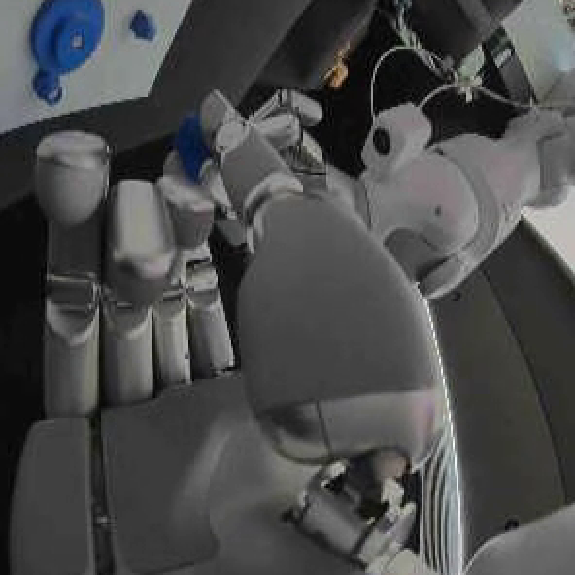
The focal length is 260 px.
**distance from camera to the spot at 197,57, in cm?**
about 29.7 cm

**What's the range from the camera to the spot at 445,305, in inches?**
about 88.2 in

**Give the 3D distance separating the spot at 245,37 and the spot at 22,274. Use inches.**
about 24.7 in

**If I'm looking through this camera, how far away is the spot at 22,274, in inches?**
about 15.2 in

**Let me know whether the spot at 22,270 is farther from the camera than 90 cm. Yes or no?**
no

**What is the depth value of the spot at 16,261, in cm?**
about 37.9 cm

